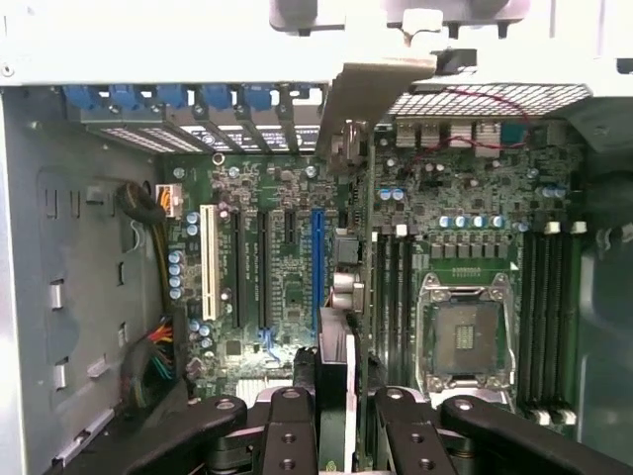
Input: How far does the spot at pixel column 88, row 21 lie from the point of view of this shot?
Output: 30.6 centimeters
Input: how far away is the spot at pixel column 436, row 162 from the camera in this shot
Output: 29.5 centimeters
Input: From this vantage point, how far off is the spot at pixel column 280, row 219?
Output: 29.9 centimeters
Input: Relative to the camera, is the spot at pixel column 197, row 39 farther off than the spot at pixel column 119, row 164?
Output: no
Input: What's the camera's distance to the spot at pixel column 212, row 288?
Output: 29.0 centimeters
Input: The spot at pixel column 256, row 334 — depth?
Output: 30.3 centimeters
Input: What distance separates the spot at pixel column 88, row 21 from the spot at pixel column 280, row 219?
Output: 22.1 centimeters
